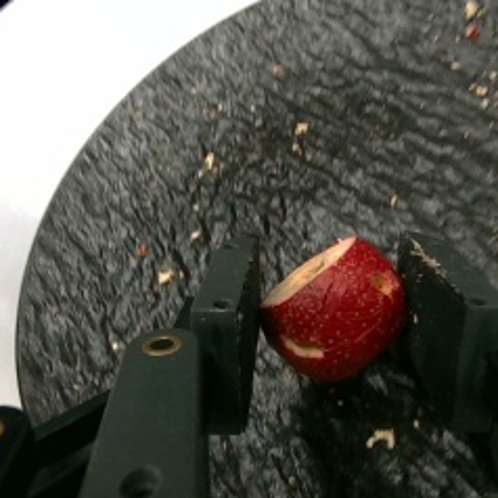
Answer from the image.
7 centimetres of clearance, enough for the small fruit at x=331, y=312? Yes
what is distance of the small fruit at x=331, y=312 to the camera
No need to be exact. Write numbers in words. Nine centimetres
